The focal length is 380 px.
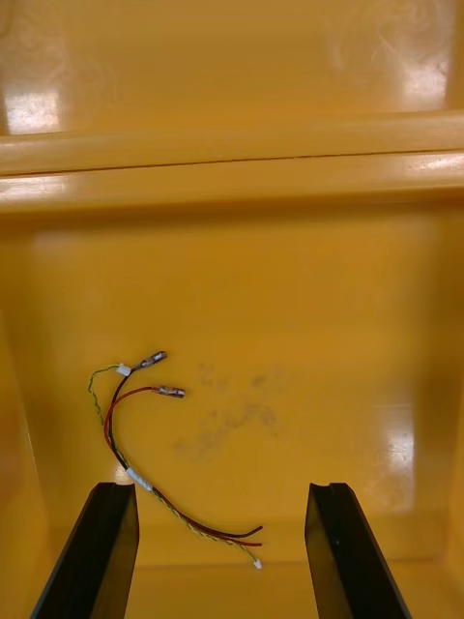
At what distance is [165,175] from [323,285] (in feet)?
0.40

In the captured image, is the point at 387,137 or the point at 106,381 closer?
the point at 387,137

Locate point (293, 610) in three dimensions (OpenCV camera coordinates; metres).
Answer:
(0.049, 0.210, 0.263)

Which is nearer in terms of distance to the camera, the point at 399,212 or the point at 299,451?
the point at 399,212

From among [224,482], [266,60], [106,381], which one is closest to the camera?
[266,60]

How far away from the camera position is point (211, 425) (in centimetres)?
26.1

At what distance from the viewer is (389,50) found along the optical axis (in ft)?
0.67

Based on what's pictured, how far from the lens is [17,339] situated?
247mm

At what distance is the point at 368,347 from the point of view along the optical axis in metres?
0.25

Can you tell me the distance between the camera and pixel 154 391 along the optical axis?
25.4 centimetres

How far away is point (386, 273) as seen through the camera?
0.771ft

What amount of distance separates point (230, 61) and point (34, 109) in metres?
0.11

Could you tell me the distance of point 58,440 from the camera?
0.871 feet

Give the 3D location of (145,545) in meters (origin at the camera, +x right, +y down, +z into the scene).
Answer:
(-0.060, 0.181, 0.289)

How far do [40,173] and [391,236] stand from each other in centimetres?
19.3

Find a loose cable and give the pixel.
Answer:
(138, 479)

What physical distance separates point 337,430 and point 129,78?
0.25 meters

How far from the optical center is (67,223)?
227mm
